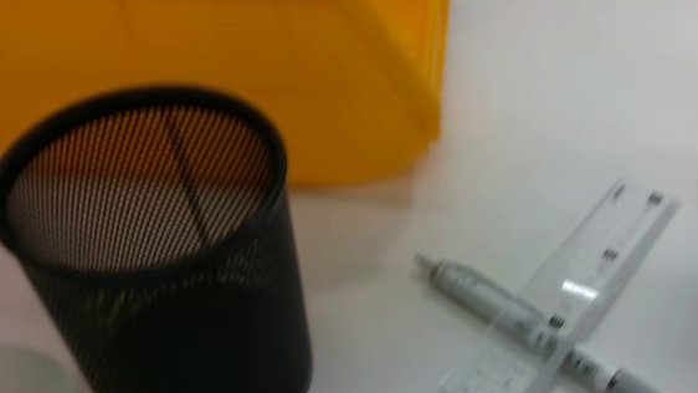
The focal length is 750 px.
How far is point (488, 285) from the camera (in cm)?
31.0
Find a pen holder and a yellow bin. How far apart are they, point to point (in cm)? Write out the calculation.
Pen holder: at (144, 219), depth ≈ 26.7 cm
Yellow bin: at (335, 51), depth ≈ 29.3 cm
Difference in the image plane ≈ 9.3 cm
Depth difference = 29.3 - 26.7 = 2.6 cm
Straight-line distance = √(difference in the image plane² + depth difference²) = √(9.3² + 2.6²) = 9.7 cm
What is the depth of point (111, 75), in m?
0.31
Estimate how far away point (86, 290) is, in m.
0.20
